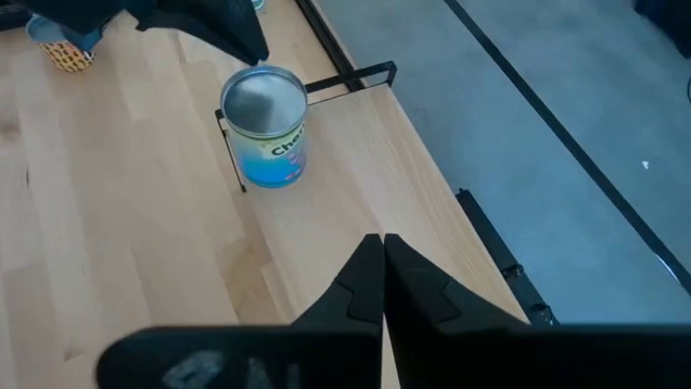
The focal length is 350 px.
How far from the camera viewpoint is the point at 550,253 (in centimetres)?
142.7

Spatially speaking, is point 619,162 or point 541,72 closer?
point 619,162

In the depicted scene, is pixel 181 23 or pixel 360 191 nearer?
pixel 181 23

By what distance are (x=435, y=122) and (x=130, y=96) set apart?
1334 mm

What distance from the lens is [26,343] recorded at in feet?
1.297

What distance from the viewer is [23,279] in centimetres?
42.2

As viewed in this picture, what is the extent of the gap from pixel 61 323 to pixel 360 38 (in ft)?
5.707

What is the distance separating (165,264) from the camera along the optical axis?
1.469ft

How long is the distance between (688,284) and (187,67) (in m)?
1.974

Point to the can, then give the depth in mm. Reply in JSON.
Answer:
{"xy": [266, 124], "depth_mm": 272}

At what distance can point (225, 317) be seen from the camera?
430 mm

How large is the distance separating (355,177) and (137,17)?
0.223m

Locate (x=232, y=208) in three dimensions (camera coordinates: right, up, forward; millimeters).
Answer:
(-158, -19, 488)

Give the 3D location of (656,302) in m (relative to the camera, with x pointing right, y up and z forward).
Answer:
(1.245, -0.432, 1.397)

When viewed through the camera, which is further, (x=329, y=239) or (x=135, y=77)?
(x=135, y=77)

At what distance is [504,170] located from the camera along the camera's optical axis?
5.132 feet

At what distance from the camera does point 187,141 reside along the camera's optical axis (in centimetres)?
52.1

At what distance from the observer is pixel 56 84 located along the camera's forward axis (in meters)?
0.537
